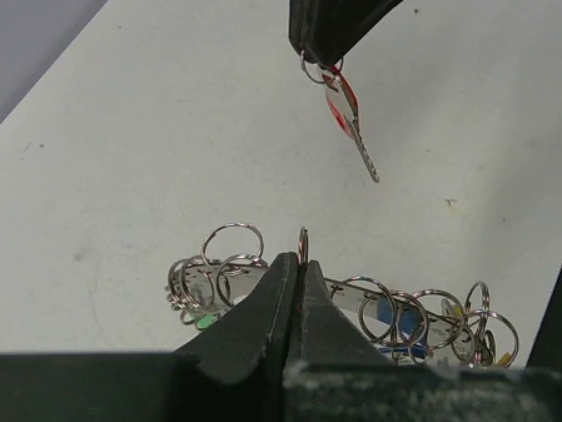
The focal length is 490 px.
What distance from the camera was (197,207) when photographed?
0.527m

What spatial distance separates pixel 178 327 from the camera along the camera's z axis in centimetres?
46.8

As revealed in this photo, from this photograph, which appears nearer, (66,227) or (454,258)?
(454,258)

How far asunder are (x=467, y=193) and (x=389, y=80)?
6.40 inches

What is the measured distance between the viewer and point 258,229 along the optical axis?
49.2cm

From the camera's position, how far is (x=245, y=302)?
0.352ft

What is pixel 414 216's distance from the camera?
0.452 metres

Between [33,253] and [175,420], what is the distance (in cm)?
58.6

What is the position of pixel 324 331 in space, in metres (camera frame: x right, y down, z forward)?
(0.008, 0.022, 0.090)

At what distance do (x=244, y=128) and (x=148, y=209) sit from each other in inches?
5.46

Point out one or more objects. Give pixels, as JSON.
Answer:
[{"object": "dangling red key", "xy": [343, 109]}]

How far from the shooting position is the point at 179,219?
0.526m

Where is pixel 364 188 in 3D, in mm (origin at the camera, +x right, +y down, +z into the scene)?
(83, -22, 481)

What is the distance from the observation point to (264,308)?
10.2cm

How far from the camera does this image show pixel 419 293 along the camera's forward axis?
41.3 cm

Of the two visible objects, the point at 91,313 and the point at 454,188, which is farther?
the point at 91,313

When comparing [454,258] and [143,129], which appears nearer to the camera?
[454,258]

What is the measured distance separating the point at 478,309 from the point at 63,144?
1.708 feet
